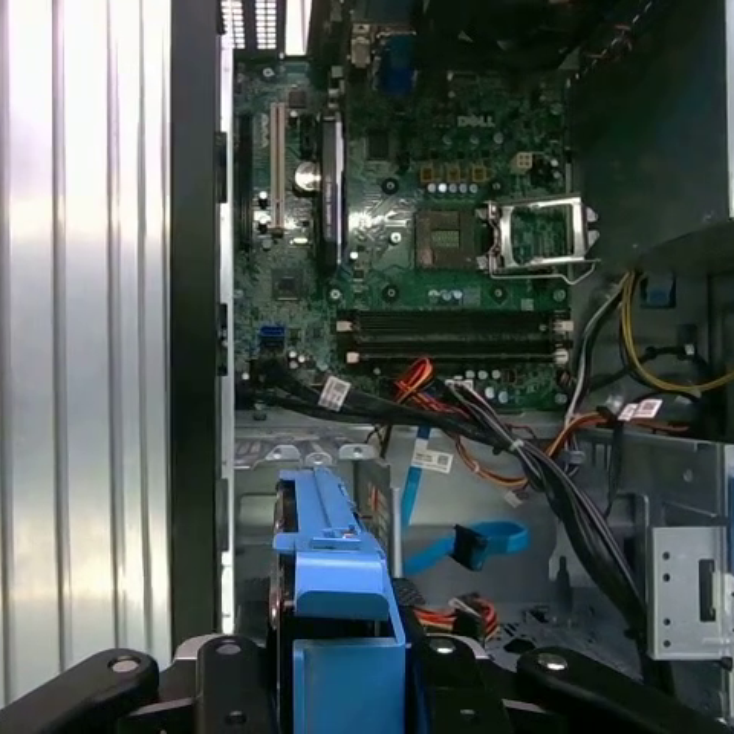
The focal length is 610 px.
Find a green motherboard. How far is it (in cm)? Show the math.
Location: (405, 291)
Opposite edges: (392, 378), (407, 90)
Span in pixels = sqrt((407 - 392)**2 + (378 - 90)**2) = 288 px
Physical span ~ 20.3 cm
Distance = focal length * physical span / span in pixels = 610 * 20.3 / 288 = 43.0 cm
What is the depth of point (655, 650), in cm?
27.4
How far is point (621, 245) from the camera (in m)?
0.370
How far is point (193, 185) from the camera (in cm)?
25.9
